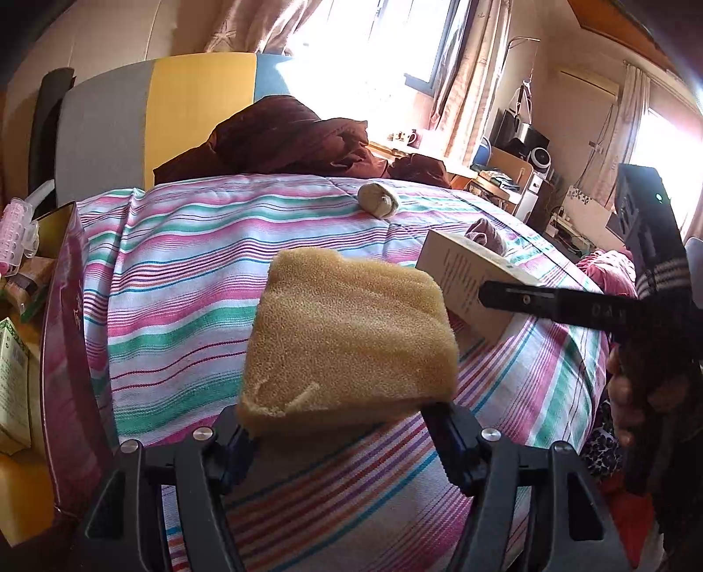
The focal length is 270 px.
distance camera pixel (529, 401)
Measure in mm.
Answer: Its depth is about 150 millimetres.
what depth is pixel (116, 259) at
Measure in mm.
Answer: Approximately 168 millimetres.
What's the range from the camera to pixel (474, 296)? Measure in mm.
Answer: Looks like 181 millimetres.
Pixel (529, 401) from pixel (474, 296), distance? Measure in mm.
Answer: 89 millimetres or so.
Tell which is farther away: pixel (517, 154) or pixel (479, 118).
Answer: Pixel (517, 154) sits farther back.
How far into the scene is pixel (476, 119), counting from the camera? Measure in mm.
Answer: Approximately 1274 millimetres.
